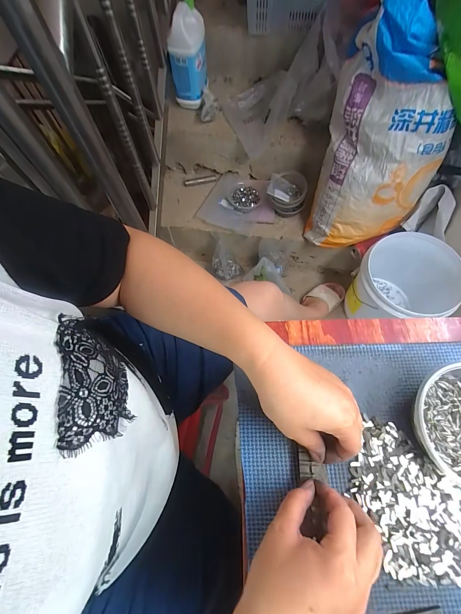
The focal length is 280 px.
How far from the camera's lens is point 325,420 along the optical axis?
0.226m

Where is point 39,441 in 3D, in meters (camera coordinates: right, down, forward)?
(-0.123, 0.087, 0.182)

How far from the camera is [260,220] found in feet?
3.340

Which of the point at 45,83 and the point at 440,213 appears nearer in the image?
the point at 45,83

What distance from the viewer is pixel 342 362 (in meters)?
0.327

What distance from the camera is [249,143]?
0.960 metres

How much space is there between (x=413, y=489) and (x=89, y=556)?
0.282 meters

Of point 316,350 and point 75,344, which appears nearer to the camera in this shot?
point 75,344

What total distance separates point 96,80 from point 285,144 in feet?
1.871

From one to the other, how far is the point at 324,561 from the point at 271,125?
3.552 ft

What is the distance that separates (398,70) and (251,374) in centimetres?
73.0

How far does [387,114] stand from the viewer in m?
0.655

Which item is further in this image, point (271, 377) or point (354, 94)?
point (354, 94)

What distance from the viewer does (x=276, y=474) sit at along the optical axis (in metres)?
0.285

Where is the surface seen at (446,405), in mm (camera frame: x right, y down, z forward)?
(217, 99, 284)

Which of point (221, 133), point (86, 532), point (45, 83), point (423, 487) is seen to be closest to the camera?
point (86, 532)

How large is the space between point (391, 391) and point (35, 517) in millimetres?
331

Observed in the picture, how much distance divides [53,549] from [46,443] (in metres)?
0.062

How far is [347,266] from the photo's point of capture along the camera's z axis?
42.33 inches

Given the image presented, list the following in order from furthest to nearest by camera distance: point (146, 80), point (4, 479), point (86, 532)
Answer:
point (146, 80) > point (86, 532) > point (4, 479)

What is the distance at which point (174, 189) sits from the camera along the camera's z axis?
1.126m

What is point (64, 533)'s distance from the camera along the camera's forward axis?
0.596ft

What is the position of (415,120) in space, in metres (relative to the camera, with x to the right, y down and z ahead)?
(0.416, -0.419, 0.634)
